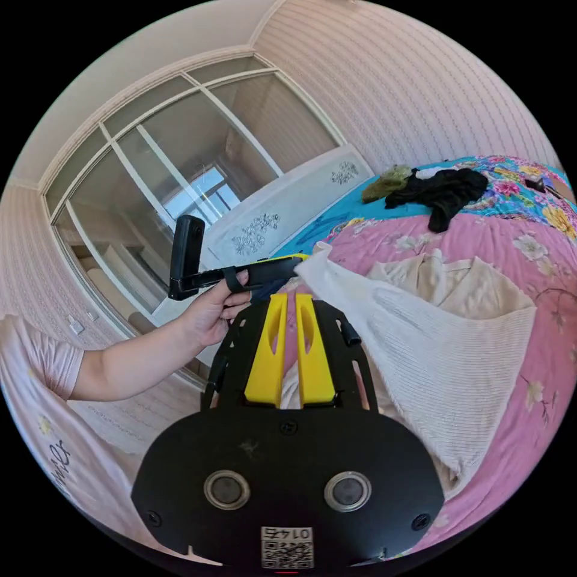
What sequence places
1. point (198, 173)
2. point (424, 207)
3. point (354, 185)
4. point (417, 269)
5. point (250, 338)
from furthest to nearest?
point (354, 185), point (198, 173), point (424, 207), point (417, 269), point (250, 338)

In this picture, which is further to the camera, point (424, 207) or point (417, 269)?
point (424, 207)

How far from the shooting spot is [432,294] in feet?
0.941

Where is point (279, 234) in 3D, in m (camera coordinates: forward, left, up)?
(1.242, 0.061, 0.457)

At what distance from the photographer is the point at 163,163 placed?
897 mm

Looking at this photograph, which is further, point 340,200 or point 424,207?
point 340,200

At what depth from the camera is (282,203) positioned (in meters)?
1.211

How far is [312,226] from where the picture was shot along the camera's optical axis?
49.22 inches

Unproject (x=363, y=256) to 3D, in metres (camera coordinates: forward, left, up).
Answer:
(0.571, -0.279, 0.135)

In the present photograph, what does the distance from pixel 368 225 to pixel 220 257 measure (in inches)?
38.57

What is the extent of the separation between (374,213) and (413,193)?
0.825 feet

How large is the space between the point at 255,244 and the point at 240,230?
5.94 inches

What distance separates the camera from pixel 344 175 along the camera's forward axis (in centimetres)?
132.8

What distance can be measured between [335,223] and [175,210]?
1201 millimetres

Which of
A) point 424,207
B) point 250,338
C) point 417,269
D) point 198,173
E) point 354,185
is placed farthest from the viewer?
point 354,185

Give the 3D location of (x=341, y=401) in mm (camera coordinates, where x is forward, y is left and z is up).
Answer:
(56, -21, -41)

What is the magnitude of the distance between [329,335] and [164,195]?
152.2 cm

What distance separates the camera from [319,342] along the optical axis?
8.0 centimetres

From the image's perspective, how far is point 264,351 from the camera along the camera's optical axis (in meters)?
0.076

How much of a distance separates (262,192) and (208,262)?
66.8 centimetres

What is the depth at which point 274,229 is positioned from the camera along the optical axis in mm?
1226

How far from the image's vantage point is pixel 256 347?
3.06 inches

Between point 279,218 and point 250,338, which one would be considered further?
point 279,218
